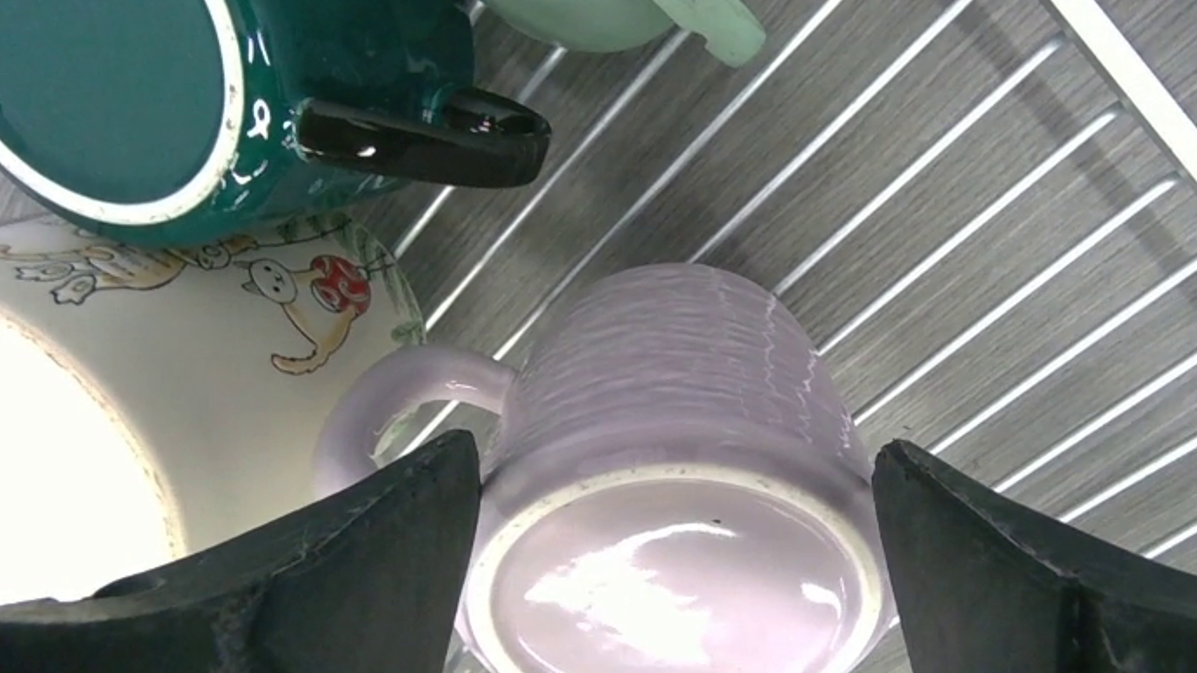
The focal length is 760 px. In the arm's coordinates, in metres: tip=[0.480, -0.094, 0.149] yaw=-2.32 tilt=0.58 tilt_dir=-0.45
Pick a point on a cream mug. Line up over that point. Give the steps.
Cream mug: at (164, 362)
Spot straight below the gripper: (675, 455)
Gap right in the picture ≈ -0.110 m
Gap up in the picture ≈ 0.015 m
Picture right, in the arm's axes = (cos(yaw), sin(yaw)) = (cos(-2.32), sin(-2.32)) = (-0.681, -0.732)
Picture up, in the arm's axes = (-sin(yaw), cos(yaw)) = (0.732, -0.681)
Move = gap right × picture right + gap up × picture up = -0.110 × (-0.681, -0.732) + 0.015 × (0.732, -0.681) = (0.086, 0.070) m
Goal = tip + move = (0.480, -0.094) + (0.086, 0.070) = (0.566, -0.024) m
Distance to move = √(0.086² + 0.070²) = 0.111 m
Already lined up (within 0.02 m)? 0.111 ≥ 0.02, so no
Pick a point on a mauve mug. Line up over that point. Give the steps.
Mauve mug: at (675, 588)
Spot straight below the gripper: (675, 455)
Gap right in the picture ≈ 0.002 m
Gap up in the picture ≈ -0.023 m
Picture right, in the arm's axes = (cos(yaw), sin(yaw)) = (cos(-2.32), sin(-2.32)) = (-0.681, -0.732)
Picture up, in the arm's axes = (-sin(yaw), cos(yaw)) = (0.732, -0.681)
Move = gap right × picture right + gap up × picture up = 0.002 × (-0.681, -0.732) + (-0.023) × (0.732, -0.681) = (-0.018, 0.014) m
Goal = tip + move = (0.480, -0.094) + (-0.018, 0.014) = (0.462, -0.080) m
Distance to move = √((-0.018)² + 0.014²) = 0.023 m
Already lined up (within 0.02 m)? 0.023 ≥ 0.02, so no
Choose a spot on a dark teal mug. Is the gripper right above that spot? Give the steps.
Dark teal mug: at (214, 80)
Spot straight below the gripper: (675, 455)
Gap right in the picture ≈ -0.089 m
Gap up in the picture ≈ 0.071 m
Picture right, in the arm's axes = (cos(yaw), sin(yaw)) = (cos(-2.32), sin(-2.32)) = (-0.681, -0.732)
Picture up, in the arm's axes = (-sin(yaw), cos(yaw)) = (0.732, -0.681)
Move = gap right × picture right + gap up × picture up = -0.089 × (-0.681, -0.732) + 0.071 × (0.732, -0.681) = (0.113, 0.017) m
Goal = tip + move = (0.480, -0.094) + (0.113, 0.017) = (0.593, -0.077) m
Distance to move = √(0.113² + 0.017²) = 0.114 m
Lined up (within 0.02 m)? 0.114 ≥ 0.02, so no
